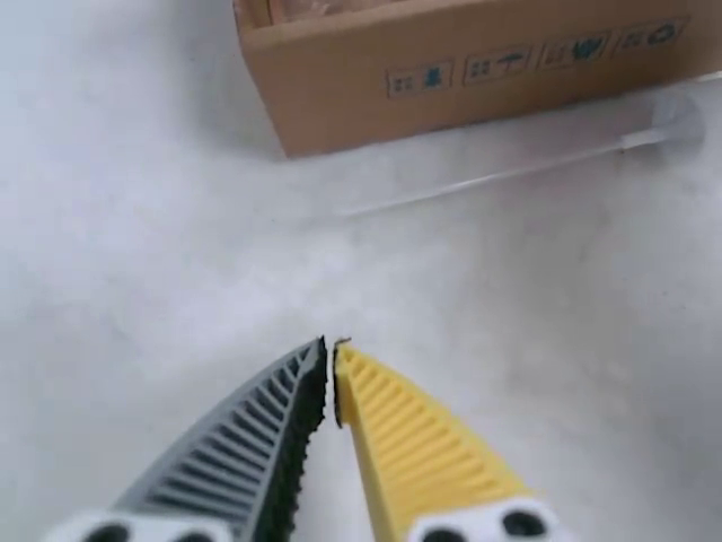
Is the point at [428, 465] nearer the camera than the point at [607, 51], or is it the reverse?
point at [428, 465]

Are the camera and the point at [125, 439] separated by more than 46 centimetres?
no

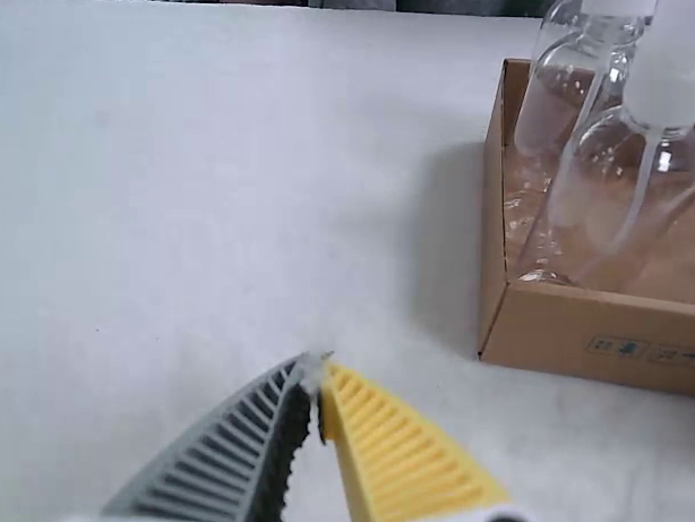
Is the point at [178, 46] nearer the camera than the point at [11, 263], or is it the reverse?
point at [11, 263]

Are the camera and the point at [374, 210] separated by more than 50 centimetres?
no

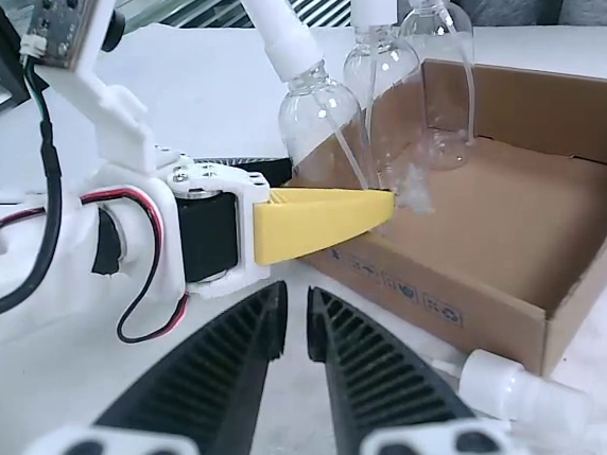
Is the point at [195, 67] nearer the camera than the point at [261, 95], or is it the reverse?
point at [261, 95]

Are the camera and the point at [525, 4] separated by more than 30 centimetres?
yes

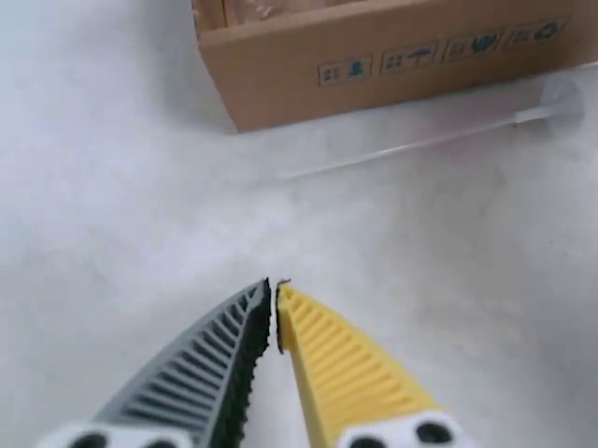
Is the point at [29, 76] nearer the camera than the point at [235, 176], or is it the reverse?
point at [235, 176]

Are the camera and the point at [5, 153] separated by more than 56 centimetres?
no

